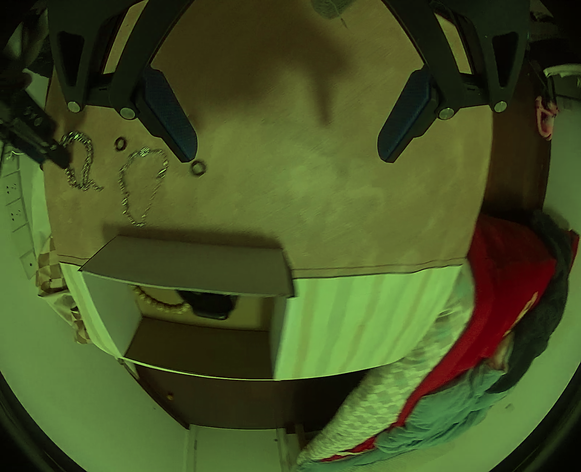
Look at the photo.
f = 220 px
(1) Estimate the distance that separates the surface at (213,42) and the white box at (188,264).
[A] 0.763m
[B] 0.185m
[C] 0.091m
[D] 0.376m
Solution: [B] 0.185m
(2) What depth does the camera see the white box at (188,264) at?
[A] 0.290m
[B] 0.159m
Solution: [B] 0.159m
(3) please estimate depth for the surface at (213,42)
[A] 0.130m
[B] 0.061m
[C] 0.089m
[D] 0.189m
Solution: [A] 0.130m
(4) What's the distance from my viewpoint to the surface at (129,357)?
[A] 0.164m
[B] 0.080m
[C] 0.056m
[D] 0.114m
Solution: [A] 0.164m
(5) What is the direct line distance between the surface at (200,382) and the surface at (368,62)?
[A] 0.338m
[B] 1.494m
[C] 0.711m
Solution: [B] 1.494m
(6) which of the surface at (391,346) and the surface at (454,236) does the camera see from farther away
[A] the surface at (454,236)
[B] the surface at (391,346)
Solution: [B] the surface at (391,346)
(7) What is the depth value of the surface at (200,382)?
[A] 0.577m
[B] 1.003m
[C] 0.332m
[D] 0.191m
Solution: [B] 1.003m
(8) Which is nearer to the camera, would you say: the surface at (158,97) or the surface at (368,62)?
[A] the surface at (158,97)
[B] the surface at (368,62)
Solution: [A] the surface at (158,97)
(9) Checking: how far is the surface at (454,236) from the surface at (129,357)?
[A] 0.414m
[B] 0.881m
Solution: [A] 0.414m
